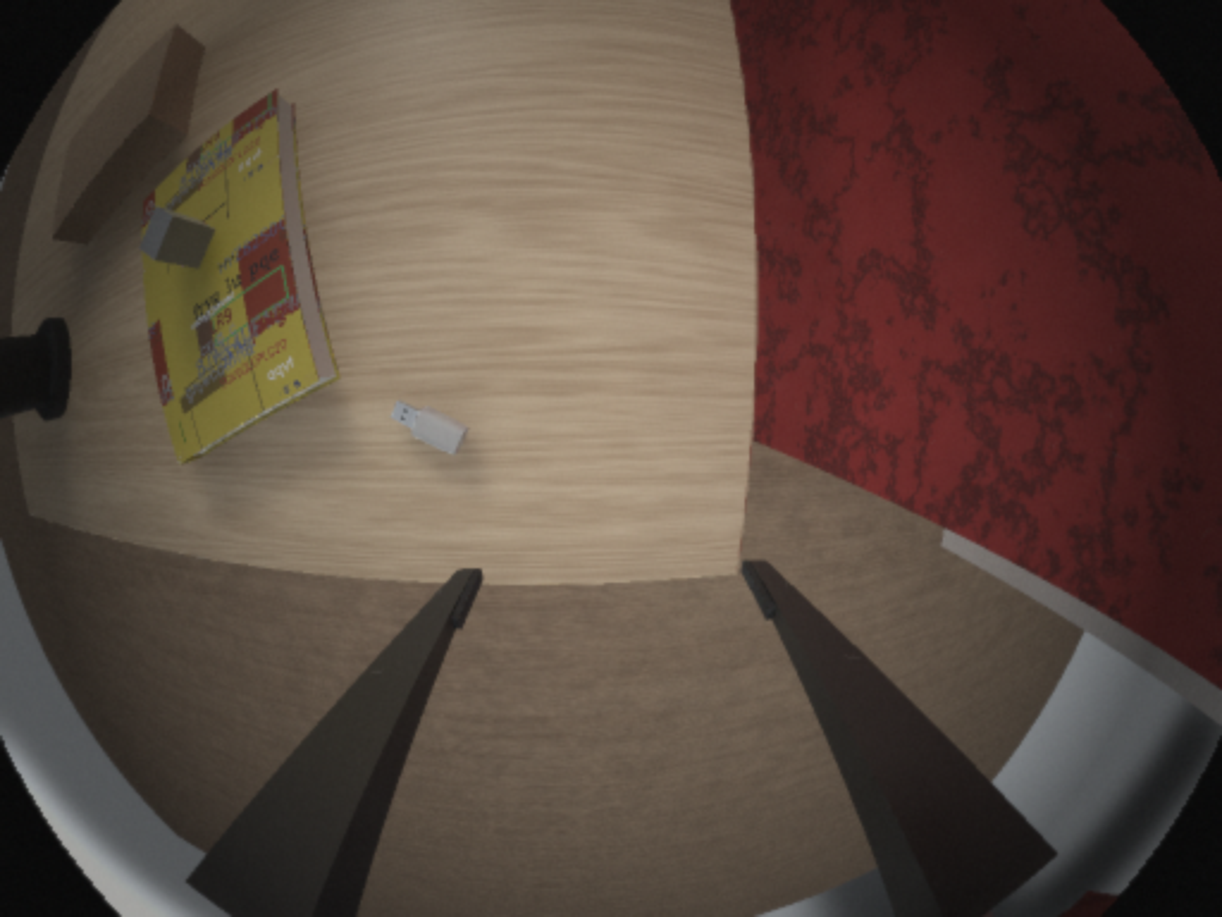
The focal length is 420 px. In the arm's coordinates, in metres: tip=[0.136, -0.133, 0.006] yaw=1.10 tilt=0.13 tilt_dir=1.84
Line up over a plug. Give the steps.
Plug: at (430, 426)
Where the gripper would land: (596, 506)
Error right in the picture ≈ -0.069 m
Error up in the picture ≈ 0.042 m
Picture right, in the arm's axes = (cos(yaw), sin(yaw)) = (cos(1.10), sin(1.10)) = (0.454, 0.891)
Picture up, in the arm's axes = (-sin(yaw), cos(yaw)) = (-0.891, 0.454)
Move = error right · picture right + error up · picture up = -0.069 · (0.454, 0.891) + 0.042 · (-0.891, 0.454) = (-0.069, -0.042) m
New position = tip + move = (0.136, -0.133) + (-0.069, -0.042) = (0.067, -0.175) m
Distance to move = √((-0.069)² + (-0.042)²) = 0.081 m
Lined up already (within 0.02 m)? 0.081 ≥ 0.02, so no
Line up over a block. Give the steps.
Block: at (194, 247)
Where the gripper would land: (596, 506)
Error right in the picture ≈ -0.196 m
Error up in the picture ≈ 0.146 m
Picture right, in the arm's axes = (cos(yaw), sin(yaw)) = (cos(1.10), sin(1.10)) = (0.454, 0.891)
Picture up, in the arm's axes = (-sin(yaw), cos(yaw)) = (-0.891, 0.454)
Move = error right · picture right + error up · picture up = -0.196 · (0.454, 0.891) + 0.146 · (-0.891, 0.454) = (-0.219, -0.108) m
New position = tip + move = (0.136, -0.133) + (-0.219, -0.108) = (-0.083, -0.241) m
Distance to move = √((-0.219)² + (-0.108)²) = 0.244 m
Lined up already (within 0.02 m)? 0.244 ≥ 0.02, so no
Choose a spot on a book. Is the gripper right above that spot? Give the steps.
Book: at (239, 290)
Where the gripper would land: (596, 506)
Error right in the picture ≈ -0.167 m
Error up in the picture ≈ 0.117 m
Picture right, in the arm's axes = (cos(yaw), sin(yaw)) = (cos(1.10), sin(1.10)) = (0.454, 0.891)
Picture up, in the arm's axes = (-sin(yaw), cos(yaw)) = (-0.891, 0.454)
Move = error right · picture right + error up · picture up = -0.167 · (0.454, 0.891) + 0.117 · (-0.891, 0.454) = (-0.180, -0.096) m
New position = tip + move = (0.136, -0.133) + (-0.180, -0.096) = (-0.044, -0.229) m
Distance to move = √((-0.180)² + (-0.096)²) = 0.204 m
Lined up (within 0.02 m)? 0.204 ≥ 0.02, so no
